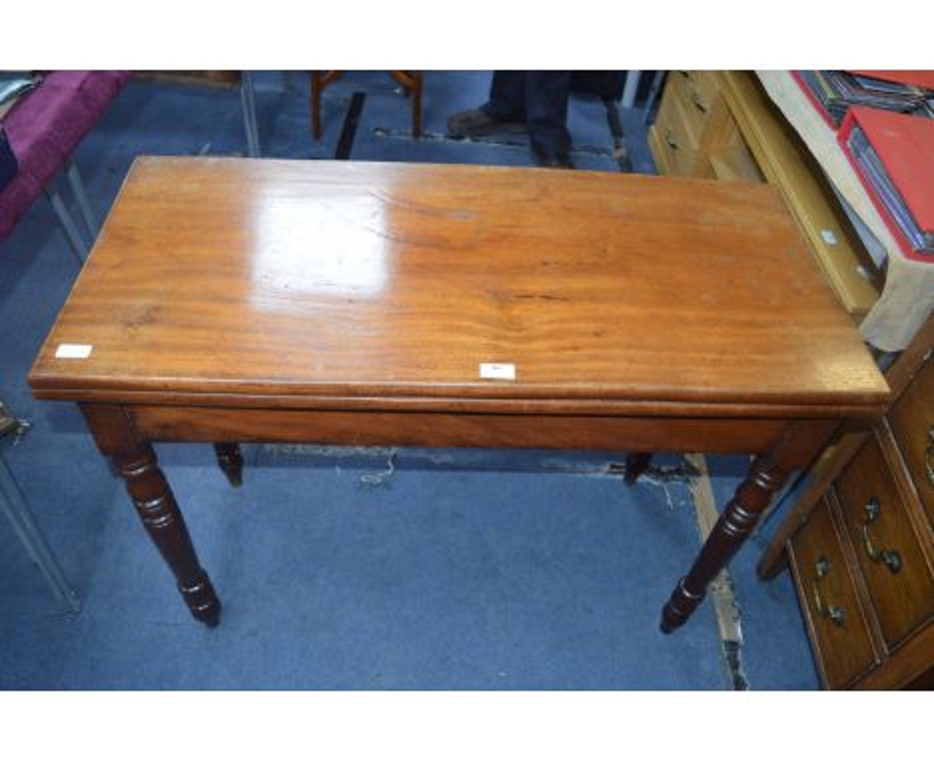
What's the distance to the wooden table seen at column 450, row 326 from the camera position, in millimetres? 1205 millimetres
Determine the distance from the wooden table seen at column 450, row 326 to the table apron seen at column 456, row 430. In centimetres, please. 12.5 centimetres
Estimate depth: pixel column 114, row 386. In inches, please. 44.6 inches
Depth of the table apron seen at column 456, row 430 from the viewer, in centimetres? 122.3 centimetres
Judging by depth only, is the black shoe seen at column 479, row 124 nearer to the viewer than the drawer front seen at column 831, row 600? no
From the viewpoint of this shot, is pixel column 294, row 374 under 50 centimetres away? no
